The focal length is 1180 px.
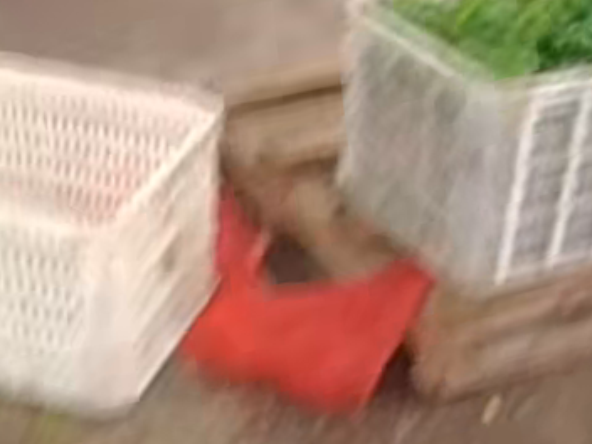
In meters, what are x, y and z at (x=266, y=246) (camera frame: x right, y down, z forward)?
(-0.041, 0.034, 1.656)

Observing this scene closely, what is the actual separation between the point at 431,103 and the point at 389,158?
0.381 ft

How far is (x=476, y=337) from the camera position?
57.15 inches

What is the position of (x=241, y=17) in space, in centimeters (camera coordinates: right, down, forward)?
(-11.5, -43.0, 250.6)

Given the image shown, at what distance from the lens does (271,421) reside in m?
1.461

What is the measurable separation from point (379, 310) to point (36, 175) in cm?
53.5

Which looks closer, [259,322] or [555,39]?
[555,39]

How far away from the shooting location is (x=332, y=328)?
1530 millimetres

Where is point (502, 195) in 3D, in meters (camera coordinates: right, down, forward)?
(0.244, -0.031, 1.402)

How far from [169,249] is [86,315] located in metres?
0.143

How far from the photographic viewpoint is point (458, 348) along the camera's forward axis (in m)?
1.455

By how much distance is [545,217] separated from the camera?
56.92 inches

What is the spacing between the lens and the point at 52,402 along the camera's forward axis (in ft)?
4.683

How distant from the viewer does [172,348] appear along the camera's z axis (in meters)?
1.502

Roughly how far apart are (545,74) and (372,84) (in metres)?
0.238

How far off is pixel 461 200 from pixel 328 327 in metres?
0.252

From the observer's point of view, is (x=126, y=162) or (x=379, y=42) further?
(x=126, y=162)

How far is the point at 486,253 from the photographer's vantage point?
141.9 cm

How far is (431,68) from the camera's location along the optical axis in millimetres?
1400

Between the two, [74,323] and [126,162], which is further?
[126,162]

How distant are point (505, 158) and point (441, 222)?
0.115 m
